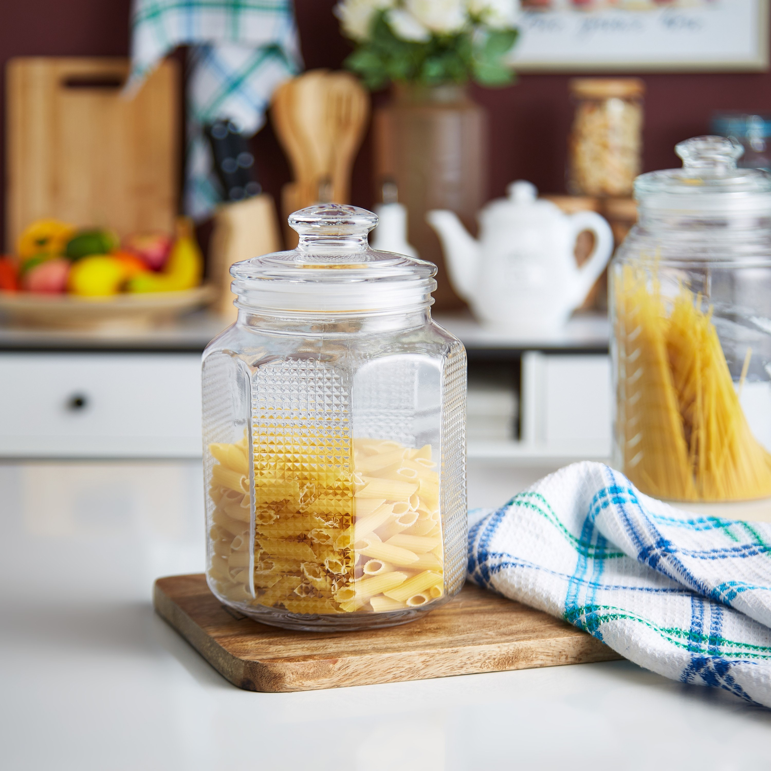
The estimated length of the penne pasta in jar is 0.24 metres.
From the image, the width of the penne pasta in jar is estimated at 0.15 metres.
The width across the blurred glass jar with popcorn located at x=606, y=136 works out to 0.08 metres.
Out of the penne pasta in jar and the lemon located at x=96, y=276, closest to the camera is the penne pasta in jar.
